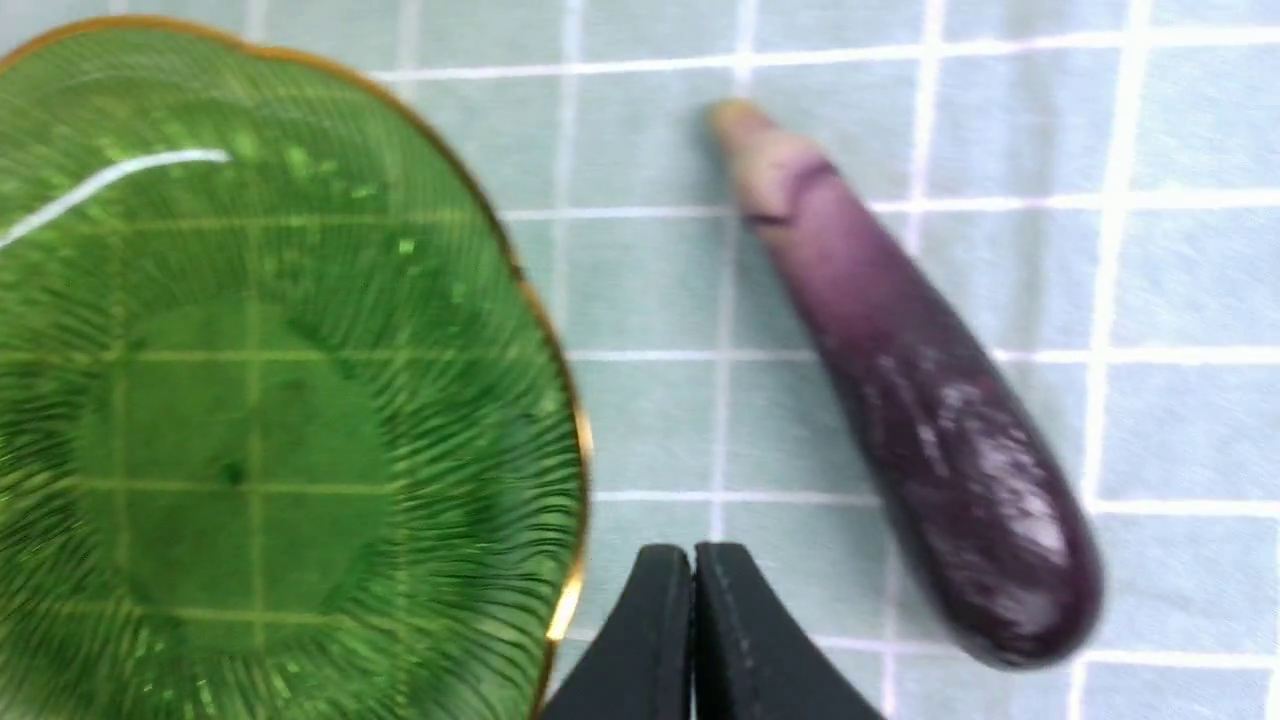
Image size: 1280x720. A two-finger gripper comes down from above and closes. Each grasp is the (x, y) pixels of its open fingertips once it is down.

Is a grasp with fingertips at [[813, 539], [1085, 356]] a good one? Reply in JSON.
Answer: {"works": true}

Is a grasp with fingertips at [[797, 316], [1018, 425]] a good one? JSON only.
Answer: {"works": false, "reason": "too_narrow"}

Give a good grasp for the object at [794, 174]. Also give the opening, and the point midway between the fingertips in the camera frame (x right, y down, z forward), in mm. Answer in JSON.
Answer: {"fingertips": [[796, 419], [1022, 317]], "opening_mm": 60, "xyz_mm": [61, -2, 226]}

